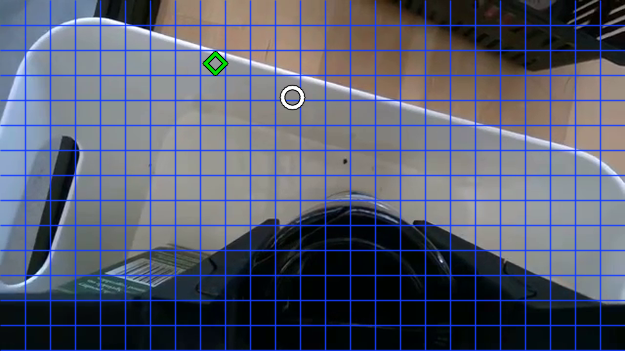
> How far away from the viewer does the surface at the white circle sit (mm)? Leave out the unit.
111
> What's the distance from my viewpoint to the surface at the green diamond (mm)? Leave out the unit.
103
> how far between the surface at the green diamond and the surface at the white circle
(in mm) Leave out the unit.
27
